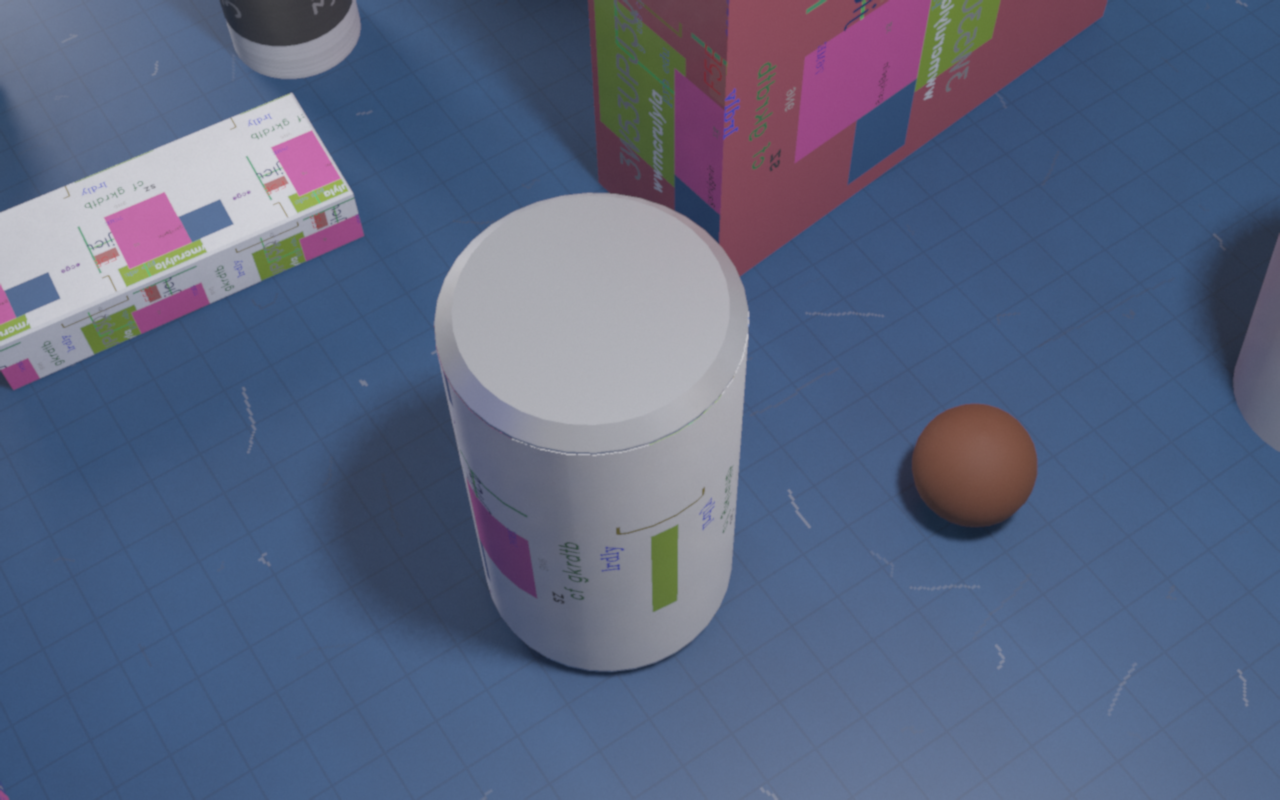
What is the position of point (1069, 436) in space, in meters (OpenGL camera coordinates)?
(0.121, -0.010, -0.468)

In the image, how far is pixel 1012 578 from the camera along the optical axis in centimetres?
44.5

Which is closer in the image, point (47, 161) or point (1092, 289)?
point (1092, 289)

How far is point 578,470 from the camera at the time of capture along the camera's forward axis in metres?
0.338

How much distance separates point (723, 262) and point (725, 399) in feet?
0.100

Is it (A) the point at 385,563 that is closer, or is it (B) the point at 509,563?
(B) the point at 509,563

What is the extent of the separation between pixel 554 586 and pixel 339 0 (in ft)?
0.768

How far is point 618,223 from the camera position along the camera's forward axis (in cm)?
35.6

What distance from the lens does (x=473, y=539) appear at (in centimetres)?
45.4

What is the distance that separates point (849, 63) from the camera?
1.491ft

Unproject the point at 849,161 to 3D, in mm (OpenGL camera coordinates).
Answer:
(63, 71, -496)

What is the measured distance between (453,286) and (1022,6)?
24.0 centimetres

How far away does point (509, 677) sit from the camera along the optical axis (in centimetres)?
43.2

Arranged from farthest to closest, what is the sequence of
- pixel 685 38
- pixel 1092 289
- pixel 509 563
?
pixel 1092 289, pixel 685 38, pixel 509 563

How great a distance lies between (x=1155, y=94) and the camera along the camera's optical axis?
1.752 feet

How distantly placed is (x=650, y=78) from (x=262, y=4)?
0.142 meters

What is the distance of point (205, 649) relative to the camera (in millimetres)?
438

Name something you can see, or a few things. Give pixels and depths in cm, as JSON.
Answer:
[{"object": "ball", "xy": [974, 465], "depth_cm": 42.8}]
